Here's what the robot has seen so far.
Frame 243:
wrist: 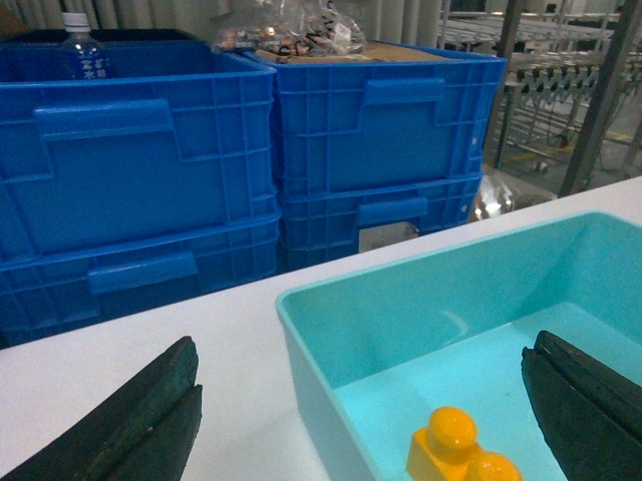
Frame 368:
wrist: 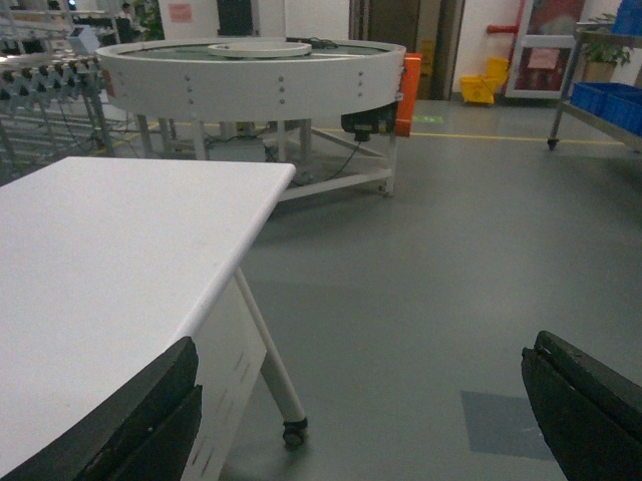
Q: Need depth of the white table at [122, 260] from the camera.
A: approximately 49.7 cm
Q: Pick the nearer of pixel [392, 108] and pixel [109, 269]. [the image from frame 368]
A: pixel [109, 269]
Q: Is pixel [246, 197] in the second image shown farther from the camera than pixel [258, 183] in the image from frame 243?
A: yes
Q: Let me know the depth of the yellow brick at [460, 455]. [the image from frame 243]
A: approximately 20.7 cm
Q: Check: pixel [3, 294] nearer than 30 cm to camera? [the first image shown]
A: no
